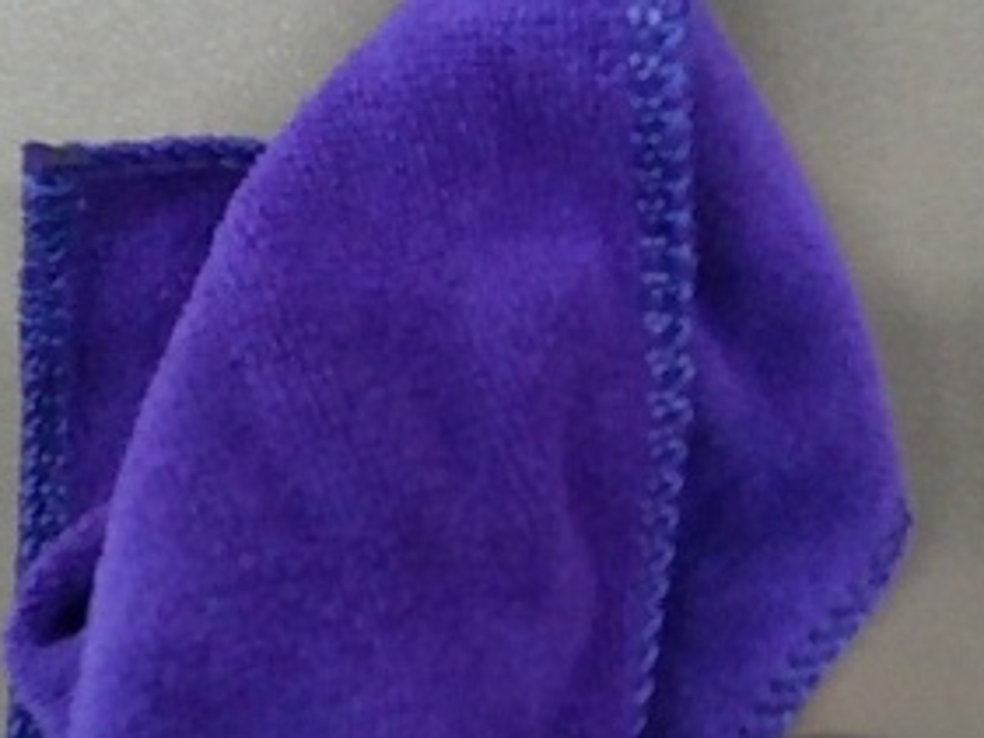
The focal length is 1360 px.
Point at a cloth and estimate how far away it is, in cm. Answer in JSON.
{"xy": [463, 491], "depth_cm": 12.5}
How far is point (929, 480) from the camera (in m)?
0.165
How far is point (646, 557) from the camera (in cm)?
14.0
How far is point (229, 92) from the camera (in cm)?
16.6
